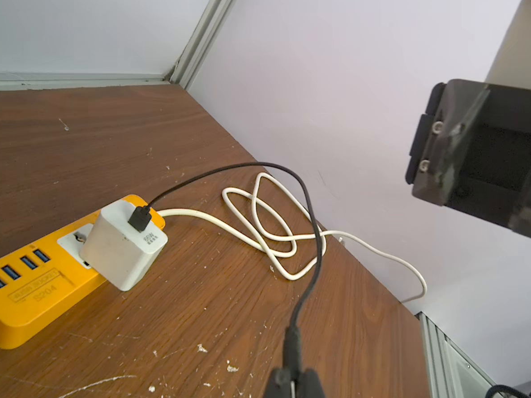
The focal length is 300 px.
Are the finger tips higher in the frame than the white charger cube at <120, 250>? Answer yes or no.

No.

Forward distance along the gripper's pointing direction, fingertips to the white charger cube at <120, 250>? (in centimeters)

13.2 centimeters in the pointing direction.

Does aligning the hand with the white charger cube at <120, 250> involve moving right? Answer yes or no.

No

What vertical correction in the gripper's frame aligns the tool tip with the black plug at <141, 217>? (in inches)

Go 1.1 inches down.

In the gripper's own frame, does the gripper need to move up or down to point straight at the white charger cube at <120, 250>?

The gripper should go down.

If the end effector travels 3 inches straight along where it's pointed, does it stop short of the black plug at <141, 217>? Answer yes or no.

Yes

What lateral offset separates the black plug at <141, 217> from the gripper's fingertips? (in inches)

From here, 4.5 inches left.

